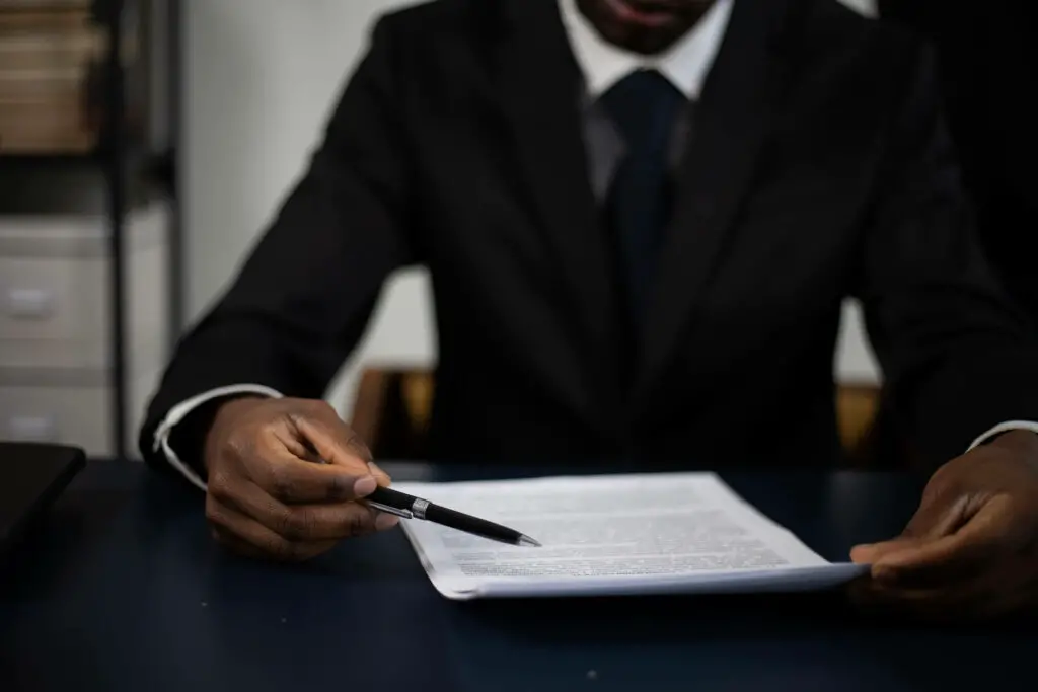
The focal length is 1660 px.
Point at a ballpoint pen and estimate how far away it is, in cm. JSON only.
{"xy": [444, 516], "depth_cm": 80.6}
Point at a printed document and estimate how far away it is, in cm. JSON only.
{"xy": [613, 539], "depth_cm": 84.0}
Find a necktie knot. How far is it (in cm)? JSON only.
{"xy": [643, 108], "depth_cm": 117.6}
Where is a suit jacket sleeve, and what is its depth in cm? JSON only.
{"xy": [308, 262], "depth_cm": 110.5}
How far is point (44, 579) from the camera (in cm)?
80.8
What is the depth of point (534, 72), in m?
1.19
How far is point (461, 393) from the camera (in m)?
1.23
